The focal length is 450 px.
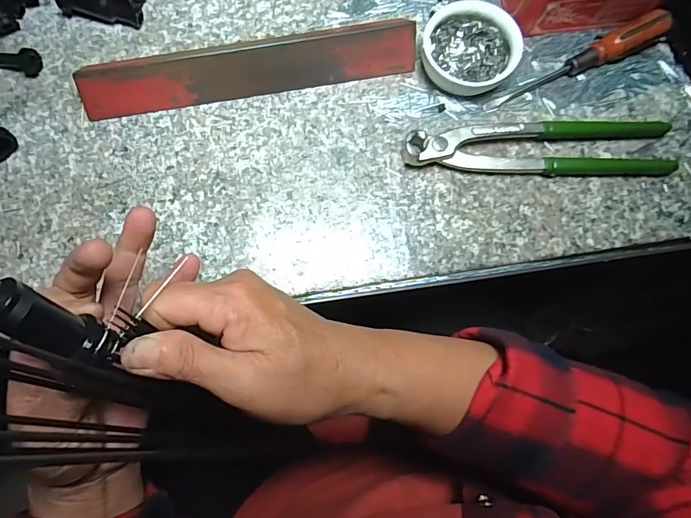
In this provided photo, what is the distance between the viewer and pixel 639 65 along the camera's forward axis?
0.383 metres

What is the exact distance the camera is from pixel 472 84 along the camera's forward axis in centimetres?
34.5

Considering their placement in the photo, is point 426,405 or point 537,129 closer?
point 426,405

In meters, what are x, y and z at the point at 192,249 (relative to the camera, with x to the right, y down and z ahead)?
(-0.113, -0.007, 0.316)

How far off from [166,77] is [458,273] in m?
0.262

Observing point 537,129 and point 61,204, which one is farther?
point 537,129

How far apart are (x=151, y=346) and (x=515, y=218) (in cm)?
27.2

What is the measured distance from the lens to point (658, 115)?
1.237 feet

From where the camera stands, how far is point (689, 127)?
1.238 feet

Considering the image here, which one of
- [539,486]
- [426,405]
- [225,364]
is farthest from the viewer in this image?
[539,486]

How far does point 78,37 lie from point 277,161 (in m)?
0.200

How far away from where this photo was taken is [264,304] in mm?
206

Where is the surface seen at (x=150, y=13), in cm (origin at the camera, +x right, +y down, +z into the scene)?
(-16.4, -20.6, 35.4)

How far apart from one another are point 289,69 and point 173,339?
0.784 feet

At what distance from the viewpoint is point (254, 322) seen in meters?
0.200

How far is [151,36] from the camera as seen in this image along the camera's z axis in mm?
349

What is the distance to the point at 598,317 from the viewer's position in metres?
0.824

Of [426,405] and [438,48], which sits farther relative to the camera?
[438,48]

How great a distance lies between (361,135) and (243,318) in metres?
0.202

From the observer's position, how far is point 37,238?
1.001ft

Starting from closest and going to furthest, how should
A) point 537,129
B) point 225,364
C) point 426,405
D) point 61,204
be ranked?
point 225,364 → point 426,405 → point 61,204 → point 537,129

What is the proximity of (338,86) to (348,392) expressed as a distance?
0.246m

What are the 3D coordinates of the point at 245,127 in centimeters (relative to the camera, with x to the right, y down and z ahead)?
(-8.0, -10.3, 34.1)
